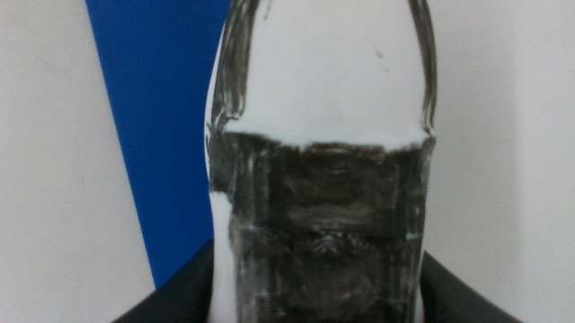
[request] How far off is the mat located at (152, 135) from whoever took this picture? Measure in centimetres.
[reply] Roughly 13.2 centimetres
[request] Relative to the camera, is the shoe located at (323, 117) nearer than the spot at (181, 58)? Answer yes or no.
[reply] Yes
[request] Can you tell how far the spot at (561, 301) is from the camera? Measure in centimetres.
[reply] Roughly 16.4 centimetres
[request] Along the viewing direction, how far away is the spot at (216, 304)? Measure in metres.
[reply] Roughly 0.096 metres
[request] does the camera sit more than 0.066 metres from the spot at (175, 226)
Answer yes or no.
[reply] Yes
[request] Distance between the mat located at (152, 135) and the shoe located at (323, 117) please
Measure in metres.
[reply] Roughly 0.075 metres
